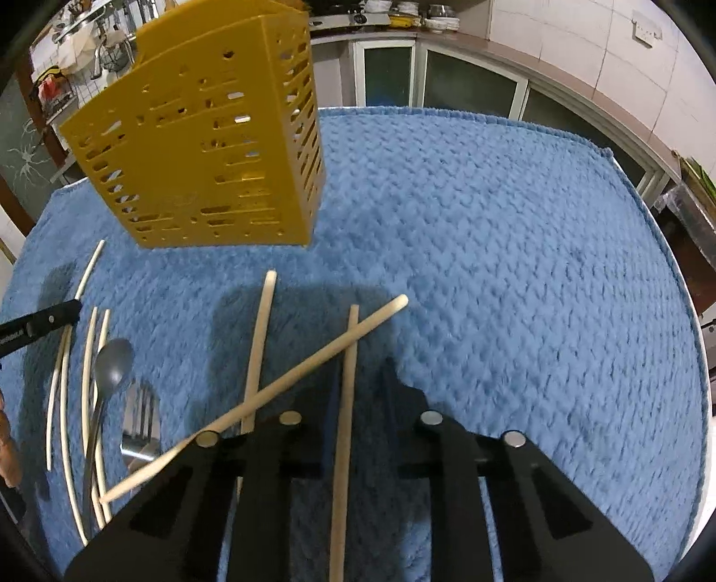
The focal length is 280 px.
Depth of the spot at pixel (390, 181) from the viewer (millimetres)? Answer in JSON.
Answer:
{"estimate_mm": 175}
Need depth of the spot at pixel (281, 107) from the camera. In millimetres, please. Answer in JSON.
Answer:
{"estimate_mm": 86}
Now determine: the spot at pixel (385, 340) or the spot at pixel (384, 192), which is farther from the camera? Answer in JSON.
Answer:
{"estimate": "spot at pixel (384, 192)"}
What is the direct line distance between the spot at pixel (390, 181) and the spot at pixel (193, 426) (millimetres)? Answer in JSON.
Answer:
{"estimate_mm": 185}
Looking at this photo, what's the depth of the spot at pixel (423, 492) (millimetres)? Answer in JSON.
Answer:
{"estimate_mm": 88}
